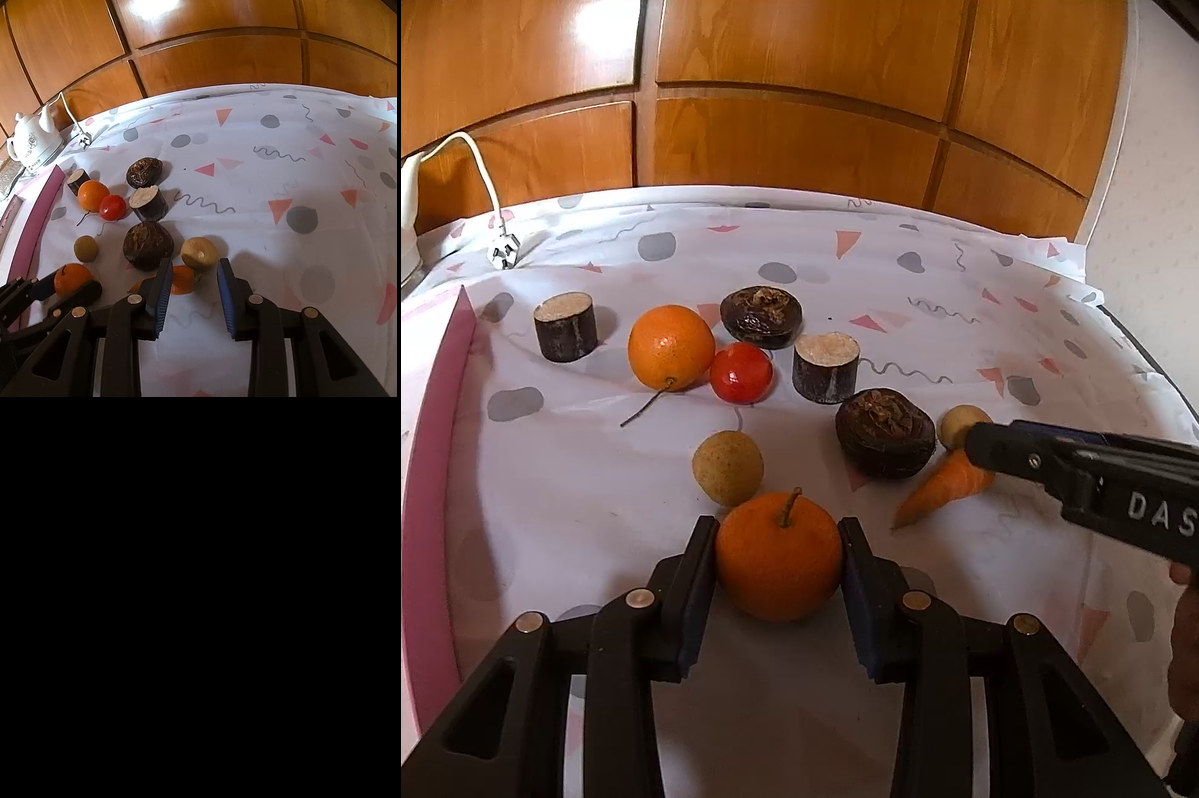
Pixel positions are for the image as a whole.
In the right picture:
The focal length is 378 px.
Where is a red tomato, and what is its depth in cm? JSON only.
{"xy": [740, 381], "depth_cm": 16.5}
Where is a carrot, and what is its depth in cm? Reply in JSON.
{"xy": [939, 488], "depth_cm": 14.0}
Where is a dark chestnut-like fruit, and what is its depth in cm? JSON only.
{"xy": [885, 432], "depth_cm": 14.7}
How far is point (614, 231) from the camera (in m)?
0.311
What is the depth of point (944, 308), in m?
0.286
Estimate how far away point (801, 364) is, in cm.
17.7
